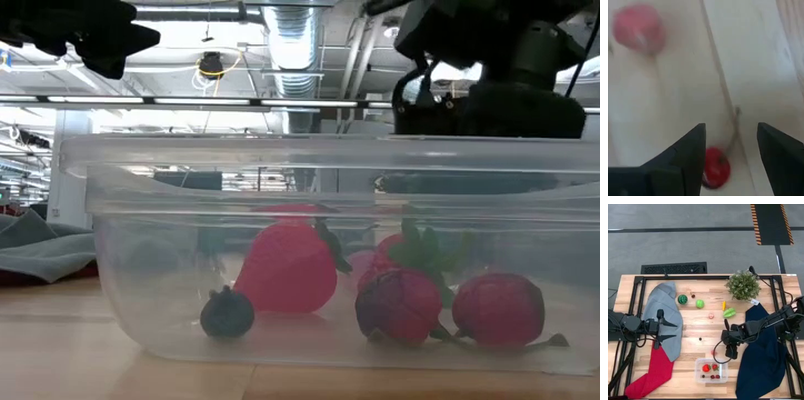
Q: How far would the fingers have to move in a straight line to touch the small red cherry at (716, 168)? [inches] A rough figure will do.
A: 1 in.
